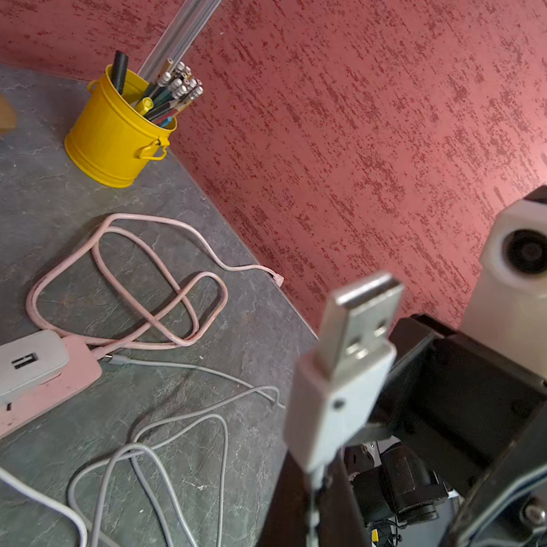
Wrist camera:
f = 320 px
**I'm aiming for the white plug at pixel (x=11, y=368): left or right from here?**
Left, that's it.

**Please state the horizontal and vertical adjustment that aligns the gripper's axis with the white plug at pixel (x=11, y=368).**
Move 17.9 cm to the left and 4.4 cm down.

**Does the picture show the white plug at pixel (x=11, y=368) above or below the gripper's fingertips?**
The white plug at pixel (x=11, y=368) appears above the gripper's fingertips in the picture.

